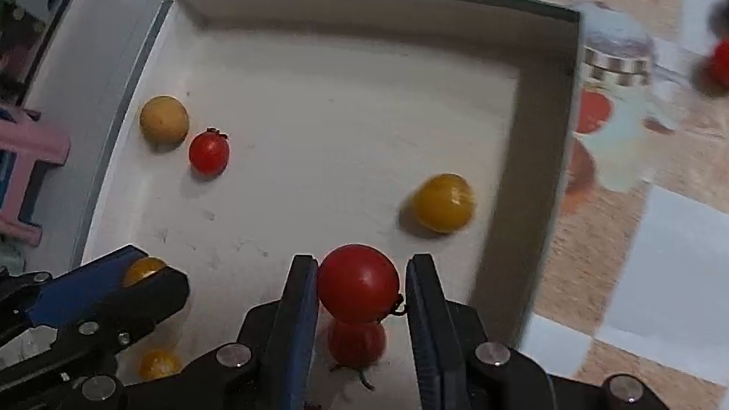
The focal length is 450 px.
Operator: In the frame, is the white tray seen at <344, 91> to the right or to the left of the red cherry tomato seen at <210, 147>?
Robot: right
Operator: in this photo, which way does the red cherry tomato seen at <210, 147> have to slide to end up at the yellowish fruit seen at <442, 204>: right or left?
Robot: right
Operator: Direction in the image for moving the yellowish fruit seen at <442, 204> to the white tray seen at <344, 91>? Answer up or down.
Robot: up
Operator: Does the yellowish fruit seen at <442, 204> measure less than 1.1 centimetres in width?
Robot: no
